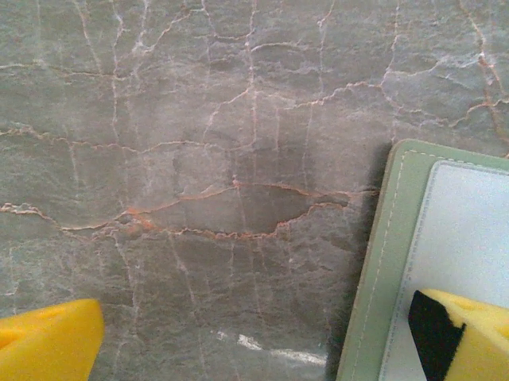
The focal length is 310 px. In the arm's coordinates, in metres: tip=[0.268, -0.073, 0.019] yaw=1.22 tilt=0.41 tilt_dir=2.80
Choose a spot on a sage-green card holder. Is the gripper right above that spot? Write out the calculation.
Sage-green card holder: at (419, 166)
Going straight down, the gripper lands at: (255, 293)
Gap right in the picture ≈ 0.053 m
Gap up in the picture ≈ 0.041 m
Picture right, in the arm's axes = (cos(yaw), sin(yaw)) = (cos(1.22), sin(1.22)) = (0.344, 0.939)
Picture up, in the arm's axes = (-sin(yaw), cos(yaw)) = (-0.939, 0.344)
Move = gap right * picture right + gap up * picture up = 0.053 * (0.344, 0.939) + 0.041 * (-0.939, 0.344) = (-0.020, 0.064) m
Target = tip + move = (0.268, -0.073) + (-0.020, 0.064) = (0.248, -0.009) m
Distance to move = sqrt((-0.020)^2 + 0.064^2) = 0.067 m
Lined up (within 0.02 m)? 0.067 >= 0.02, so no
